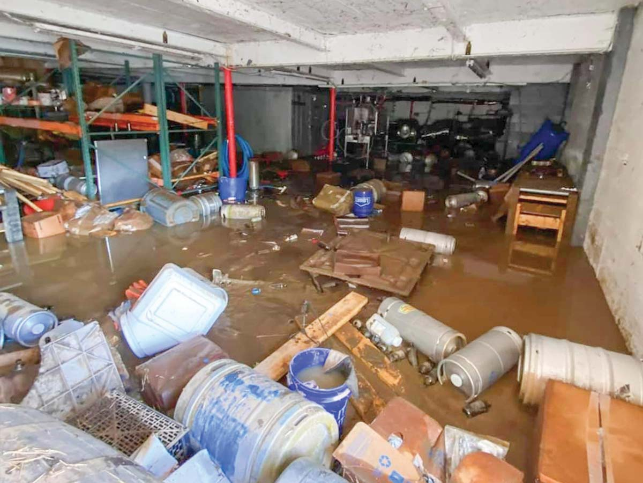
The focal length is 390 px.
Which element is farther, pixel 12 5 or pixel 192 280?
pixel 12 5

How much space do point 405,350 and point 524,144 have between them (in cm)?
827

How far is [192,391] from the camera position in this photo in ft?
5.27

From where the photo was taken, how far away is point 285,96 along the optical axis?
10.2m

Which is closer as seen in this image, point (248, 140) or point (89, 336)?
point (89, 336)

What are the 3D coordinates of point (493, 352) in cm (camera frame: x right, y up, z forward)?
(99, -64, 223)

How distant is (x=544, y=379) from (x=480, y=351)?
0.33m

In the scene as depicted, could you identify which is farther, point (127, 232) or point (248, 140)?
point (248, 140)

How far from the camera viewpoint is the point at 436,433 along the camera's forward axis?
169cm

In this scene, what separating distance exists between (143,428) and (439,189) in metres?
7.09

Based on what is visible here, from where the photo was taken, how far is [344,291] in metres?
3.34

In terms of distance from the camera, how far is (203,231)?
4891 mm

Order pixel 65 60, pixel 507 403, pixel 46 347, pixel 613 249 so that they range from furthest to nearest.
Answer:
pixel 65 60 > pixel 613 249 > pixel 507 403 > pixel 46 347

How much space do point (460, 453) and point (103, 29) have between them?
494 centimetres

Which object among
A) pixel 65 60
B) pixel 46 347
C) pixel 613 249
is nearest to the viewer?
pixel 46 347

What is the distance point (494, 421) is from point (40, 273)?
3845mm

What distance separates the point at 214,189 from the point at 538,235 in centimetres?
504

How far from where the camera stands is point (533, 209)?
15.7ft

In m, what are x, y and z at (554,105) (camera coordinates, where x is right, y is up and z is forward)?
(4.96, 2.89, 8.21)

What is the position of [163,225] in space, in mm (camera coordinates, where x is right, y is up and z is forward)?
(-2072, 207, 5047)

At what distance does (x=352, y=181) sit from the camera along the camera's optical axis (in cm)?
805

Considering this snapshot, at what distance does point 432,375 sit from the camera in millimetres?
2307

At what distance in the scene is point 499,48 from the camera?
12.9 ft
